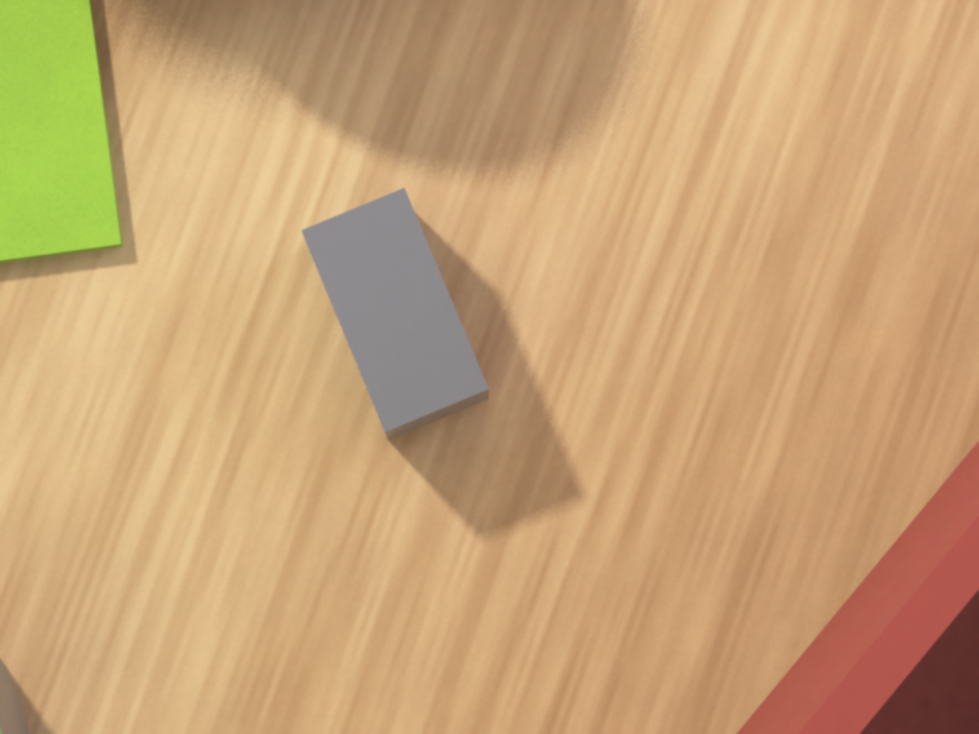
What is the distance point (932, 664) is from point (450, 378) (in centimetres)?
10.8

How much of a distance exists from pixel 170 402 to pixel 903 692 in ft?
0.50

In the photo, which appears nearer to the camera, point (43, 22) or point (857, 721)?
point (857, 721)

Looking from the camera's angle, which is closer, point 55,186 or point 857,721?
point 857,721

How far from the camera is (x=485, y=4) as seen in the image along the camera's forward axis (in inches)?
27.66

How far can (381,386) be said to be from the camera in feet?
2.21

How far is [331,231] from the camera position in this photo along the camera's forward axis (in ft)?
2.21

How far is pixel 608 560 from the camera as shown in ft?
2.27

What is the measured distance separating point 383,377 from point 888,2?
0.411ft

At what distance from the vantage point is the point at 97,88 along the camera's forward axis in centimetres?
69.6

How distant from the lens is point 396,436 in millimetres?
693

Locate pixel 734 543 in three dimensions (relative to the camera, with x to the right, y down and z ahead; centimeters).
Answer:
(4.7, 3.4, 69.3)

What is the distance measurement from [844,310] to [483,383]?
0.07m

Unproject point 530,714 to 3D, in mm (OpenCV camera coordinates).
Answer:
(8, 66, 690)

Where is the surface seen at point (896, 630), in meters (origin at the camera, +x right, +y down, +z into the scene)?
(0.064, 0.042, 0.572)

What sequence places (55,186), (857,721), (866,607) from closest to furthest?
(857,721)
(866,607)
(55,186)

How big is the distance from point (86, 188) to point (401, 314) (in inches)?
2.72

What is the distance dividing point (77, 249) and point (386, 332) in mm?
65

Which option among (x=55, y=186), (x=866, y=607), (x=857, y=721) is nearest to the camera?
(x=857, y=721)

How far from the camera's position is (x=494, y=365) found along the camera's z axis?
696mm

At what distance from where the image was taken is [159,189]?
0.70 meters

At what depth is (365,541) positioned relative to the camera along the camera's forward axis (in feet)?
2.27
